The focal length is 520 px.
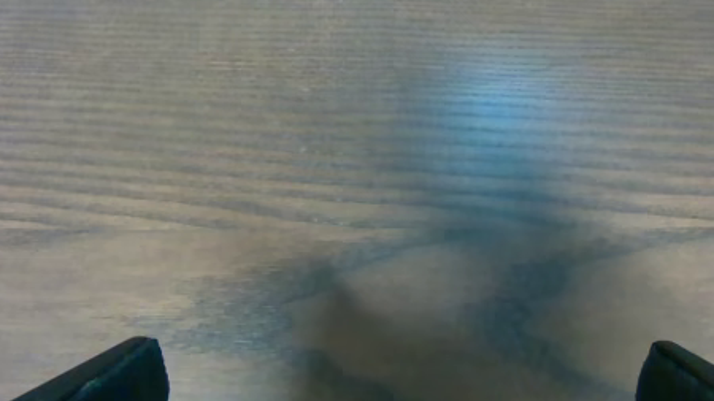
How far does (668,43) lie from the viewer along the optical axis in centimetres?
22.4

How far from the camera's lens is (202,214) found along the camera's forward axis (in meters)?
0.210

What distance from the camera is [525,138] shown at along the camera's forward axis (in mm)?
211

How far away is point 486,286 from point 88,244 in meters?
0.155

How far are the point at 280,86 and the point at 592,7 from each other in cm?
15.3

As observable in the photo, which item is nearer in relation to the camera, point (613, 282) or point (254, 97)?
point (613, 282)

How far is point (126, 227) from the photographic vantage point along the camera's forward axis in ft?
0.692

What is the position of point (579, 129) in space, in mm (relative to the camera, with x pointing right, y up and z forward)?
(94, 30, 211)

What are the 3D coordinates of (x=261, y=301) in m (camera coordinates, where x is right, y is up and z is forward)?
(-0.035, -0.037, 0.194)

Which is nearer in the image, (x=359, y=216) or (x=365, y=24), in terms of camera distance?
(x=359, y=216)

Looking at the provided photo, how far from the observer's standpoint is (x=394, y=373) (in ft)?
0.590

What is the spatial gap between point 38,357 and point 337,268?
0.363ft

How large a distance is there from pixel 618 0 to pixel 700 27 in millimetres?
40

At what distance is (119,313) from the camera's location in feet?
0.648

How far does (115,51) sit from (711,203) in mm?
270

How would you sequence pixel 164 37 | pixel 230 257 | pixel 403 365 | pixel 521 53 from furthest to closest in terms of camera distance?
pixel 164 37 → pixel 521 53 → pixel 230 257 → pixel 403 365

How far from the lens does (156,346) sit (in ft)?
0.319

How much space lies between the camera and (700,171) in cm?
19.8

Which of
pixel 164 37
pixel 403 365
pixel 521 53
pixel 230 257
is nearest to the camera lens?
pixel 403 365

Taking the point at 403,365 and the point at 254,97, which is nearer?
the point at 403,365

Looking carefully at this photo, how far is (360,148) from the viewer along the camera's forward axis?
216mm

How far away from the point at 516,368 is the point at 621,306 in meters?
0.045

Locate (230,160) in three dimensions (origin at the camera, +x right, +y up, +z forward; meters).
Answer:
(-0.052, 0.017, 0.219)
